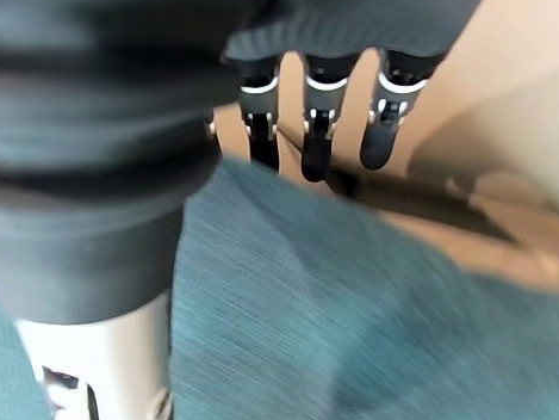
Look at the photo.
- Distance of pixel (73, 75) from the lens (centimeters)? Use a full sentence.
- Measured from the camera, pixel (73, 75) is 4.0 cm away.
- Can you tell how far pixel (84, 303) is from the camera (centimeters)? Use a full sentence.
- From the viewpoint of this photo, pixel (84, 303) is 5.6 cm away.
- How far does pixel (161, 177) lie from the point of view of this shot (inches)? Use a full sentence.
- The distance between the lens and pixel (161, 177) is 2.0 in.
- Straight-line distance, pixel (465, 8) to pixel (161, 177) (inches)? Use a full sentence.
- The distance of pixel (465, 8) from pixel (161, 177) is about 2.7 in.
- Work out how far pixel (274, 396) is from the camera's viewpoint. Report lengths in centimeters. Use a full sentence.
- From the lens, pixel (274, 396) is about 13.0 cm away.
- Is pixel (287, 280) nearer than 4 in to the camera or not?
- No
